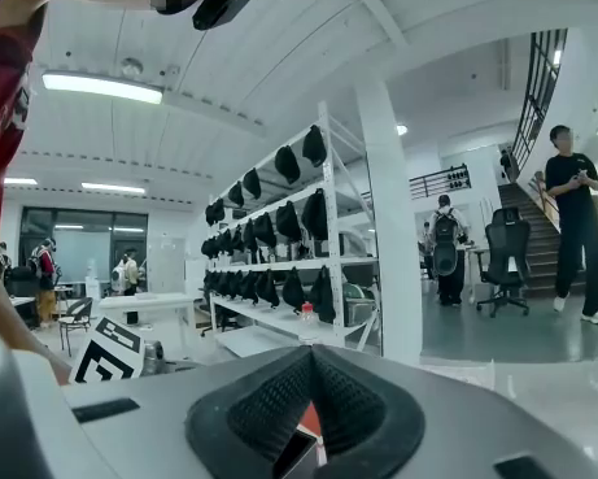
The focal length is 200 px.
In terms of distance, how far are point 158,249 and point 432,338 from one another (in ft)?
17.87

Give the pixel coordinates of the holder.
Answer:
(295, 477)

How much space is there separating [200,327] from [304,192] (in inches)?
125.48

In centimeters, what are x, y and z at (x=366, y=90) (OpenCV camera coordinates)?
(56.3, -130.6, 142.4)

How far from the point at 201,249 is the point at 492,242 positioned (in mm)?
3262

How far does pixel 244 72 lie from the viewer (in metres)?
1.60

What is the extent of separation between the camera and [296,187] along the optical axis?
81.76 inches

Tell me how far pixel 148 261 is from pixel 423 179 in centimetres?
825.1

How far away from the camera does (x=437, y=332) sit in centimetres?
149.9

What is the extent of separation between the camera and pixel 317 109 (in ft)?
7.11

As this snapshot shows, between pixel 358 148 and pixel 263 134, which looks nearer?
pixel 358 148

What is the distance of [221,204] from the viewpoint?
2.17 metres

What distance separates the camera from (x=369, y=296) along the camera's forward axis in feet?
3.91

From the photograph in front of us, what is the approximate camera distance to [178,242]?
14.974 feet

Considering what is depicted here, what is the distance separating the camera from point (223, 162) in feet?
10.87

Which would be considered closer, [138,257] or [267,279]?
[267,279]

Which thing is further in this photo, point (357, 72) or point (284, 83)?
point (284, 83)

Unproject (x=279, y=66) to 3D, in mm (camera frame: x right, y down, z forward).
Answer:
(-213, -1679, 1575)
